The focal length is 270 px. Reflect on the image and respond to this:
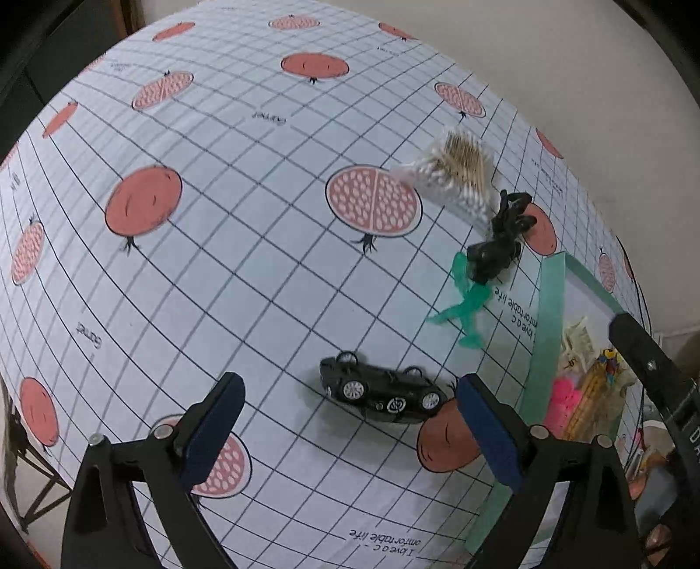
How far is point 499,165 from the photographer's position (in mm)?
229

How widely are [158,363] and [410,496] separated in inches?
7.44

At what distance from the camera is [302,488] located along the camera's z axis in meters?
0.132

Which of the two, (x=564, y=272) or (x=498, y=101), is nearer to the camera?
(x=564, y=272)

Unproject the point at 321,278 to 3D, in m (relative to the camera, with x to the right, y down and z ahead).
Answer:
(-0.017, -0.009, 0.161)

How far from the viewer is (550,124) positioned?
0.253 meters

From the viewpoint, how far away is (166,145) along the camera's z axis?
0.151m

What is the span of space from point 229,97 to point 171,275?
6.47 inches

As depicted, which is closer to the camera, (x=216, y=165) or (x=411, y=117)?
(x=216, y=165)

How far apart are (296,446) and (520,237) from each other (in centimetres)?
25.3

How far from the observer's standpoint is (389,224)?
0.179 m

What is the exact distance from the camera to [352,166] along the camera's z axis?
0.182 meters

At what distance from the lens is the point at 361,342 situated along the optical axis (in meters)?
0.159

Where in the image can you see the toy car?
(380, 387)

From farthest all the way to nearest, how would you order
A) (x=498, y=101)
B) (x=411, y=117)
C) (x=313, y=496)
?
(x=498, y=101)
(x=411, y=117)
(x=313, y=496)

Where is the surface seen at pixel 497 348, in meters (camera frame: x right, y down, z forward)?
(0.114, 0.043, 0.183)

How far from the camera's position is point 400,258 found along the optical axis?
6.92 inches

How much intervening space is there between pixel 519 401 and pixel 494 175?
214mm
